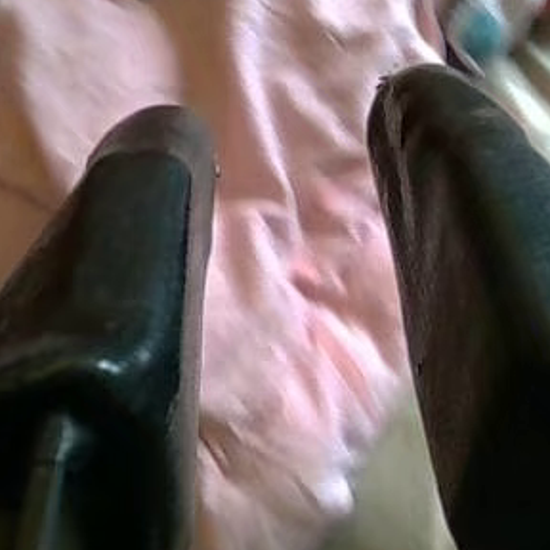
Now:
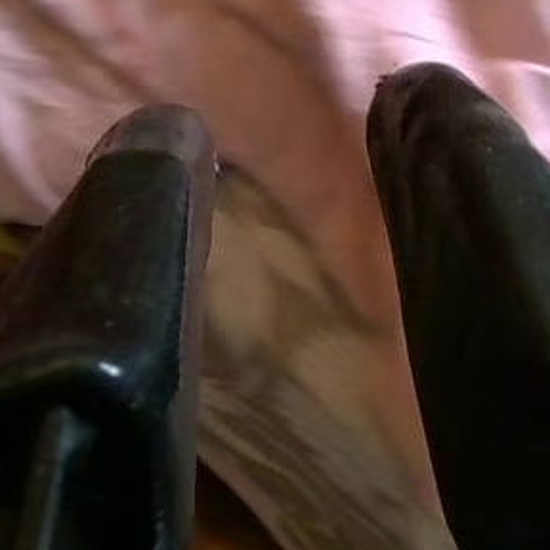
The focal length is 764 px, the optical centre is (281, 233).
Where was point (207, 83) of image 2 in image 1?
out of view
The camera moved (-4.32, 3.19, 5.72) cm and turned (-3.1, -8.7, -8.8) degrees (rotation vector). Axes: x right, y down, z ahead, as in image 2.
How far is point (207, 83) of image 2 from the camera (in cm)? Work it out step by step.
Match in image 1: out of view, so can't triangulate
Depth by eye ≈ 29.1 cm
